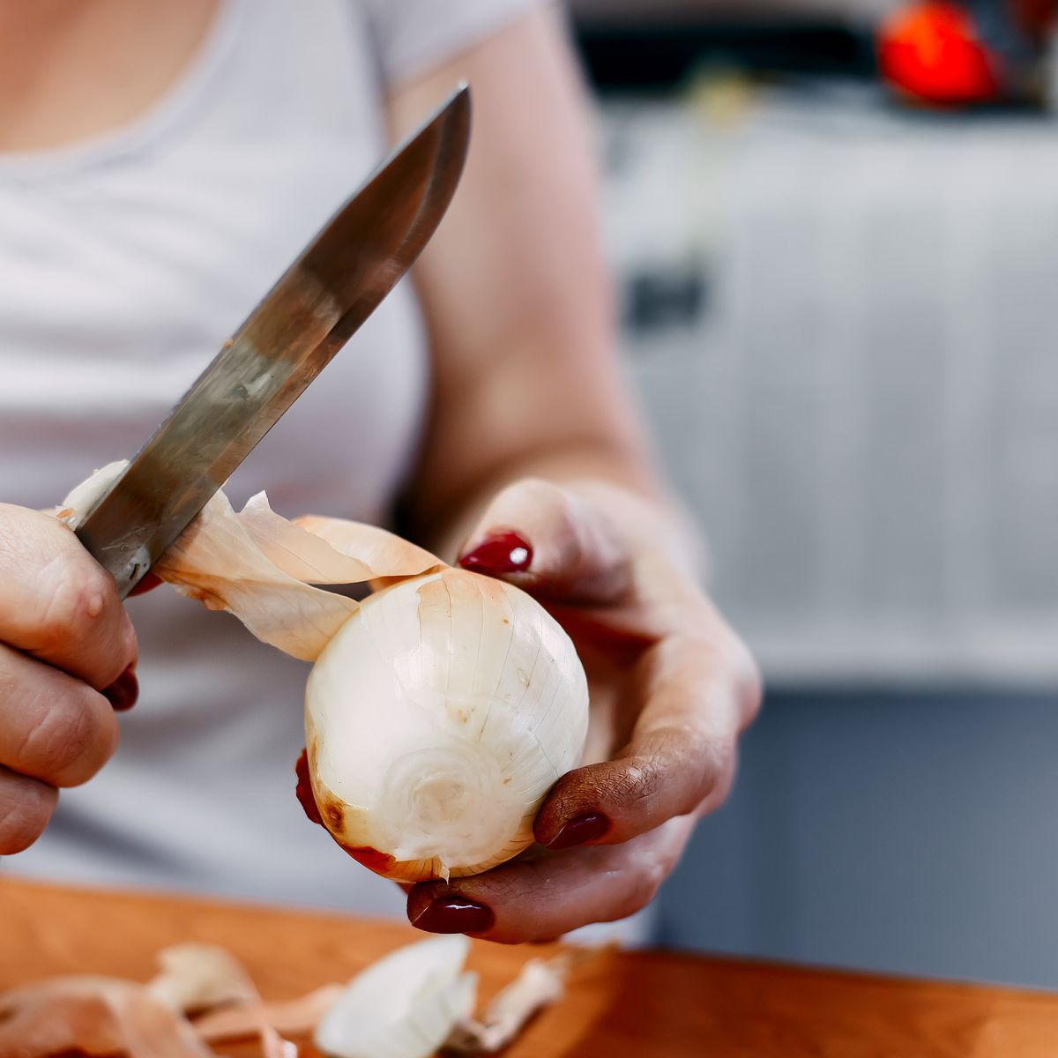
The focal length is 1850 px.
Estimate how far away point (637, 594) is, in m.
0.592
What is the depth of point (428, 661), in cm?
48.0
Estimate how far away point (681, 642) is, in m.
0.571
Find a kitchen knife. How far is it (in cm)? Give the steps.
Pixel: (280, 348)
Opposite edges: (102, 564), (466, 90)
Span in pixels = sqrt((466 - 102)**2 + (564 - 90)**2) = 598 px
Actual span ~ 16.0 cm
Distance from the camera = focal length * actual span / span in pixels = 1850 * 16.0 / 598 = 49.5 cm
